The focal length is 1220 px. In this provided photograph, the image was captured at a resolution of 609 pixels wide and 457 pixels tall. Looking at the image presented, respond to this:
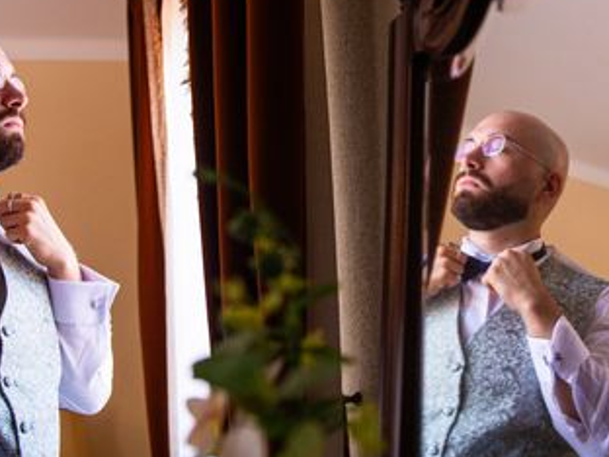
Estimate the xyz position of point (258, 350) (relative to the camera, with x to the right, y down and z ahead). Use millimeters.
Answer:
(-22, 58, 589)

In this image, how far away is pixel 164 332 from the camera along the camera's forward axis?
3.20 m

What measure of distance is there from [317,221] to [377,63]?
0.22 meters

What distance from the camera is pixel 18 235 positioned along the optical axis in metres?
1.86

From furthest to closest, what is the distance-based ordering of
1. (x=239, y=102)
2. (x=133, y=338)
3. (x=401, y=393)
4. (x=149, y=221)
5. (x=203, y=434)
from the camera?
(x=133, y=338) → (x=149, y=221) → (x=239, y=102) → (x=401, y=393) → (x=203, y=434)

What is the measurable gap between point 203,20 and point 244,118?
0.27 metres

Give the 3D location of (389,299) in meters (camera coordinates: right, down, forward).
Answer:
(0.08, 0.07, 1.12)

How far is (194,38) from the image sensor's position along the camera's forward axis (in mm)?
1709

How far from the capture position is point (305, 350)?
65cm

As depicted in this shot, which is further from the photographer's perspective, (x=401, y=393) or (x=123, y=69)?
(x=123, y=69)

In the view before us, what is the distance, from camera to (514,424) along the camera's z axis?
2.72ft

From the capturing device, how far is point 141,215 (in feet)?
11.1

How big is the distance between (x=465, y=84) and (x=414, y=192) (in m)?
0.13

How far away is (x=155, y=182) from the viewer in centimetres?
331

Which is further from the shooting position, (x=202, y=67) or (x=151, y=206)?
(x=151, y=206)

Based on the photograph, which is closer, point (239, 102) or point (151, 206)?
point (239, 102)

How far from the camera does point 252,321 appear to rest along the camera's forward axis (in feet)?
2.00

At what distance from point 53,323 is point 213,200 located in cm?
44

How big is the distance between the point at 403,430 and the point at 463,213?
20 centimetres

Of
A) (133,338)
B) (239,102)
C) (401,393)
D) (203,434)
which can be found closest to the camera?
(203,434)

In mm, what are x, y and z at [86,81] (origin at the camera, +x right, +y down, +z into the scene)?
(-831, -564, 4685)

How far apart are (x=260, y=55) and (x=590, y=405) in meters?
0.74

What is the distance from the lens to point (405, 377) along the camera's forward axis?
1.04m
